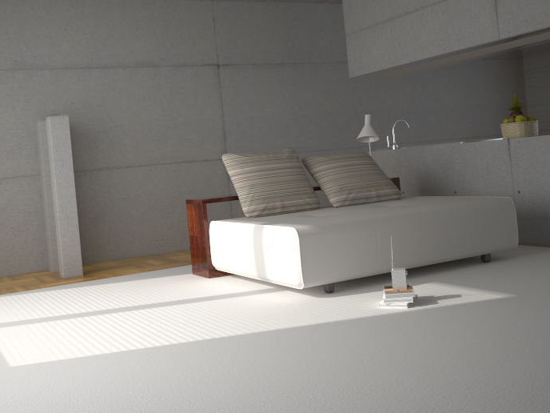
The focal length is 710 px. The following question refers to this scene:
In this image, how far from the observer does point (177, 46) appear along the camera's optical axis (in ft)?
28.8

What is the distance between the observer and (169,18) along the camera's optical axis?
8723mm

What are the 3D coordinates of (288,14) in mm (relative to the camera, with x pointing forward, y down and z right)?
(9543, -2619, 192)

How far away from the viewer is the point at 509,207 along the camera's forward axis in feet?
19.7

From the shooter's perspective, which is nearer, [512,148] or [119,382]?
[119,382]

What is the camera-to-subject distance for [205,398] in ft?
10.3

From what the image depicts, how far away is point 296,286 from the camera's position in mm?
5118

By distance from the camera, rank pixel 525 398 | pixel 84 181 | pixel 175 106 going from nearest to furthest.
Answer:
pixel 525 398 < pixel 84 181 < pixel 175 106

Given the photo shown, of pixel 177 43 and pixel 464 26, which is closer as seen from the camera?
pixel 464 26

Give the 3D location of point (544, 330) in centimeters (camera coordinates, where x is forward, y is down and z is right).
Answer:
(377, 64, 139)

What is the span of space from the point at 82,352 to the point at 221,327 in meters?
0.85

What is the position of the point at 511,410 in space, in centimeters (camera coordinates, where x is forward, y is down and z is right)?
(273, 76, 88)

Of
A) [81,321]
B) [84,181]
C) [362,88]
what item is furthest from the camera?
[362,88]

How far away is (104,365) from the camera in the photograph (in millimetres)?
3817

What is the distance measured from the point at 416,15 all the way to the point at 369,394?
5626 mm

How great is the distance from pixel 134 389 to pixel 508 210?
3.80m

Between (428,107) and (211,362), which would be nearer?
(211,362)

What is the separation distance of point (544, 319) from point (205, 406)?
2.03 metres

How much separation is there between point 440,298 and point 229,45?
5.41 m

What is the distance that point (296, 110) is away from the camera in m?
9.62

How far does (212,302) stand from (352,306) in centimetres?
114

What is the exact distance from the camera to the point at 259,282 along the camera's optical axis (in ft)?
19.7

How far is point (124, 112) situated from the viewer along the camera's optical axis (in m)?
8.47
